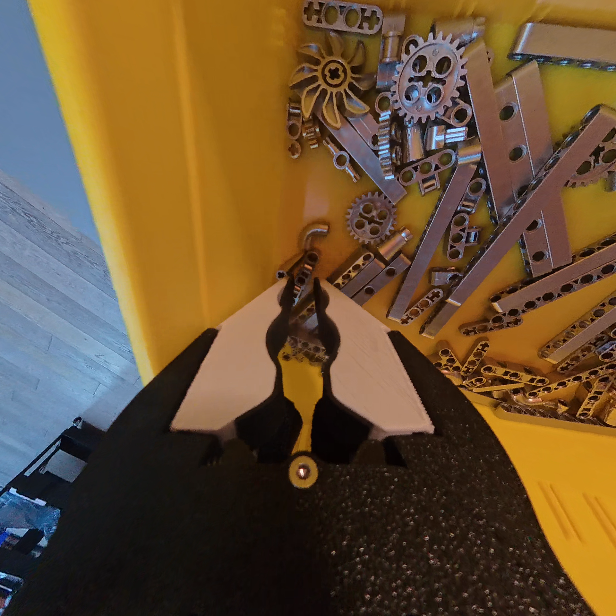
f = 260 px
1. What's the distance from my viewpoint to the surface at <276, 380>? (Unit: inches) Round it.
3
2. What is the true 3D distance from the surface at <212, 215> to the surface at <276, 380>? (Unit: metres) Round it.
0.06
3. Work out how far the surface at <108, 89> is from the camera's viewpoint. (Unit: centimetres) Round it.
5
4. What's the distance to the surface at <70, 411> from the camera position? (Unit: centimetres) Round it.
169
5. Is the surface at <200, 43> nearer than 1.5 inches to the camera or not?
No.
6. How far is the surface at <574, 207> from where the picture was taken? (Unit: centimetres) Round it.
12
